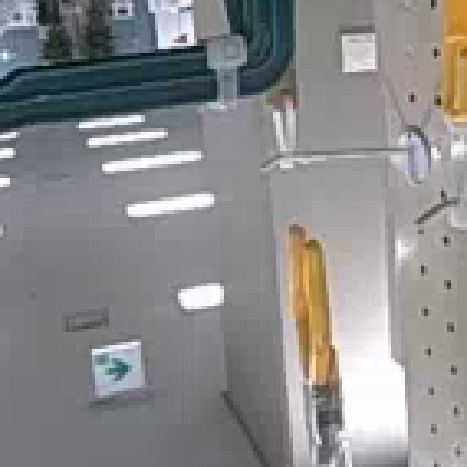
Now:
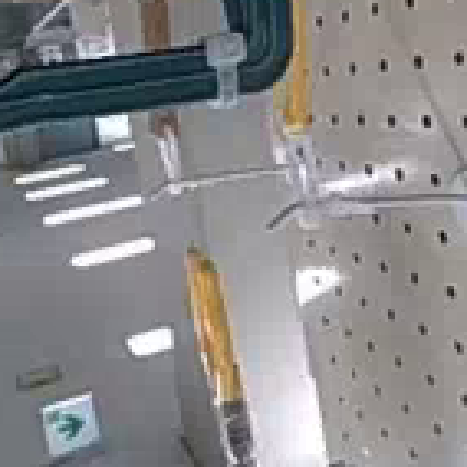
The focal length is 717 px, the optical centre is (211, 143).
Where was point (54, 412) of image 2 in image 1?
[102, 355]
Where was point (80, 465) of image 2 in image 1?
[124, 407]
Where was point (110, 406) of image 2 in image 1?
[157, 355]
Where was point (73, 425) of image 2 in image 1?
[120, 369]
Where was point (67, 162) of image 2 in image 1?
[131, 112]
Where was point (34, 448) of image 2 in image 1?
[81, 387]
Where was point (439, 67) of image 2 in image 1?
out of view
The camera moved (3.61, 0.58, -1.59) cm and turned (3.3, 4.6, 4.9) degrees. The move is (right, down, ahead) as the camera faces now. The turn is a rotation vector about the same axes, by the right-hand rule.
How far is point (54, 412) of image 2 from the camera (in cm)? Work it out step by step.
Match in image 1: (102, 355)
Lens distortion: small
With the camera's turn undone = (102, 355) rotated by (-3.3, -4.6, -4.9) degrees = (61, 416)
Disparity in x = 61 - 54 = 7 px, too small to triangulate
Depth by eye ~ 323.6 cm
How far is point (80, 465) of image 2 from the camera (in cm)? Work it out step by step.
Match in image 1: (124, 407)
Lens distortion: small
With the camera's turn undone = (124, 407) rotated by (-3.3, -4.6, -4.9) degrees = (88, 468)
Disparity in x = 88 - 80 = 8 px, too small to triangulate
Depth by eye ~ 305.0 cm
